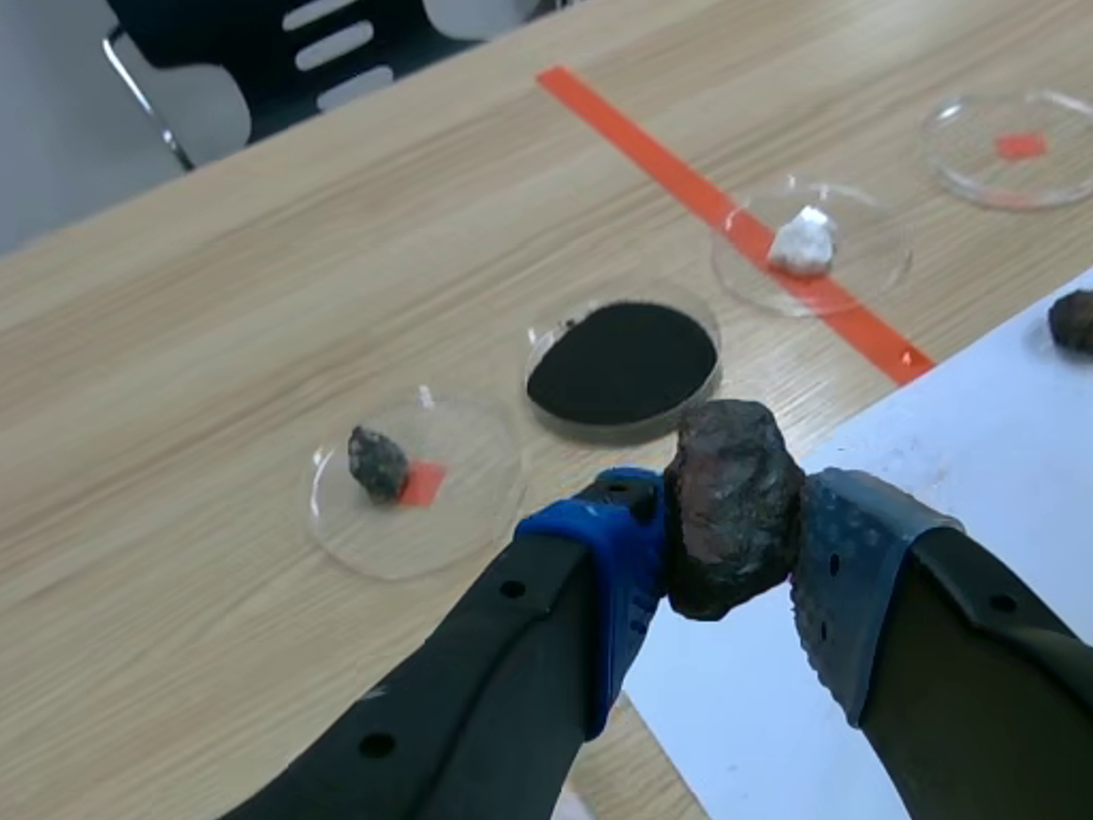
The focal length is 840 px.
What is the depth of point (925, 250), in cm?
38.0
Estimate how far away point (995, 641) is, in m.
0.088
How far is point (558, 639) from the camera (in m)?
0.103
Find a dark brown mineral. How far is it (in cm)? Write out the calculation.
Position in the image: (1083, 319)
Edge pixels: (1083, 291), (1083, 353)
Apparent size = 353 - 291 = 62 px
Physical size ≈ 2.4 cm
Depth = focal length · physical size / apparent size = 840 · 2.4 / 62 = 32.5 cm
